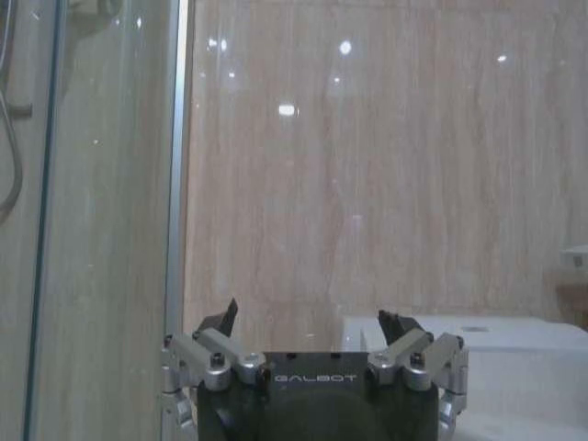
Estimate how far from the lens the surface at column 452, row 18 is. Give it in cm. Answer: Roughly 80 cm
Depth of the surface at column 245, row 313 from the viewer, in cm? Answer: Roughly 69 cm
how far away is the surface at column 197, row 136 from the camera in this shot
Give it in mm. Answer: Roughly 753 mm
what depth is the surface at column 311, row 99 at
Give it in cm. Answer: Roughly 77 cm
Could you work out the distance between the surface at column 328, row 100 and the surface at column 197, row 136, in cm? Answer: Roughly 34 cm
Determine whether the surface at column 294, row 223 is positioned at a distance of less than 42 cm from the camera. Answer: Nope
